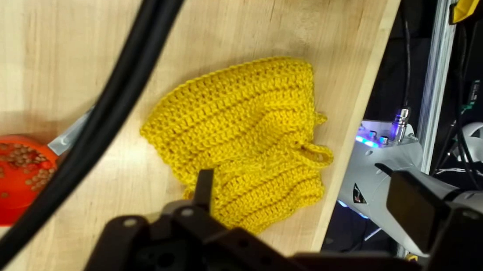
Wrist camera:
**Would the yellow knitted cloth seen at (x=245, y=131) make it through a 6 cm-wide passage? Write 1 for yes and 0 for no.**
0

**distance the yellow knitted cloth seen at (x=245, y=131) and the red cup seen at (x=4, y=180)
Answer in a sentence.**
As the crow flies, the yellow knitted cloth seen at (x=245, y=131) to the red cup seen at (x=4, y=180) is 22.2 cm.

